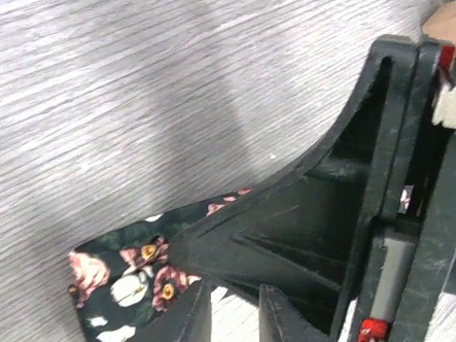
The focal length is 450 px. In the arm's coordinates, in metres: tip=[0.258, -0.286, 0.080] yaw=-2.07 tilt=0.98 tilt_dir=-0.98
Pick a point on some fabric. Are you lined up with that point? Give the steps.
Fabric: at (129, 282)
Going straight down, the gripper lands at: (150, 271)
Offset right in the picture ≈ -0.020 m
Offset up in the picture ≈ -0.001 m
Picture right, in the arm's axes = (cos(yaw), sin(yaw)) = (cos(-2.07), sin(-2.07)) = (-0.479, -0.878)
Picture up, in the arm's axes = (-sin(yaw), cos(yaw)) = (0.878, -0.479)
Move = offset right × picture right + offset up × picture up = -0.020 × (-0.479, -0.878) + (-0.001) × (0.878, -0.479) = (0.009, 0.018) m
Goal = tip + move = (0.258, -0.286) + (0.009, 0.018) = (0.267, -0.268) m
Distance to move = √(0.009² + 0.018²) = 0.02012 m
Lined up (within 0.02 m)? 0.02012 ≥ 0.02, so no
